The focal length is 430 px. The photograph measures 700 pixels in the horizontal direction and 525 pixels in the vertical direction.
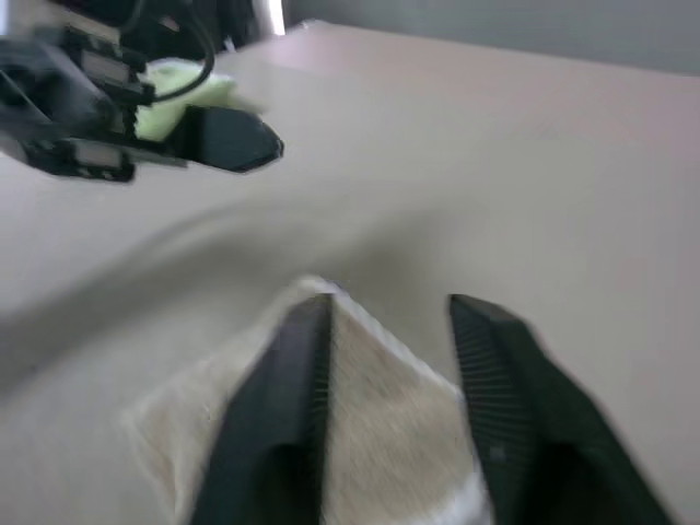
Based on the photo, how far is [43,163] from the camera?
18.5 centimetres

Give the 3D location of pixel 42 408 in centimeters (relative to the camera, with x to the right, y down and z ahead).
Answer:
(-17.6, 8.6, 25.1)

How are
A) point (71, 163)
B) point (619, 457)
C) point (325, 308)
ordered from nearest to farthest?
point (619, 457) → point (325, 308) → point (71, 163)

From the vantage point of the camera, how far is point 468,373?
8.6cm

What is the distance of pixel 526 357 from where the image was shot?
0.07m

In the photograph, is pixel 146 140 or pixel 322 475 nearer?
pixel 322 475

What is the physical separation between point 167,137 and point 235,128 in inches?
1.77

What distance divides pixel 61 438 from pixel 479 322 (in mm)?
250

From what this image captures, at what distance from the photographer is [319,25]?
0.85 metres

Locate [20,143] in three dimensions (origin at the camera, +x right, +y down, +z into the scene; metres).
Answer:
(-0.131, -0.048, 0.174)

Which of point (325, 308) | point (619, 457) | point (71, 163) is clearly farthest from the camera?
point (71, 163)

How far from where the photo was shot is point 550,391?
0.07m

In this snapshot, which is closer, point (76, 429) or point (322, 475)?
point (322, 475)

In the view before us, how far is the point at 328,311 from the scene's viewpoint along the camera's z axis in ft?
0.31

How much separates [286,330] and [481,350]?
37mm

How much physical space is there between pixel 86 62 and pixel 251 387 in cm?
18.7

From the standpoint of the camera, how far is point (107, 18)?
0.21m

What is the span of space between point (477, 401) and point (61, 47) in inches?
8.25

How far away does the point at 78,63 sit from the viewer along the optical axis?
0.604 ft

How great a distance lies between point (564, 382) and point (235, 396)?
0.171 ft

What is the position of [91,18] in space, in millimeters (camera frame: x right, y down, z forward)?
(-117, -114, 200)

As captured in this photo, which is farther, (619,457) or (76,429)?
(76,429)

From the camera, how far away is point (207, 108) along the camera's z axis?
0.20m
